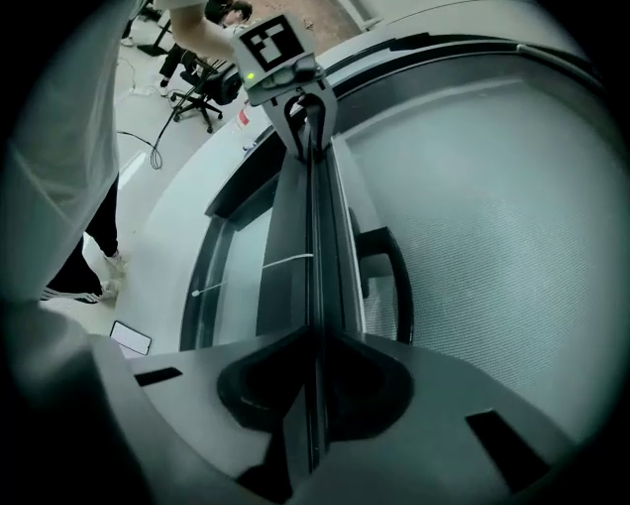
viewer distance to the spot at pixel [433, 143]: 18.5 centimeters.
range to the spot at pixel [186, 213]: 58.9 centimeters.
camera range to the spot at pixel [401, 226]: 17.8 centimeters.
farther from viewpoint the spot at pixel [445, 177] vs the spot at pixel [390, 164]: The spot at pixel [390, 164].
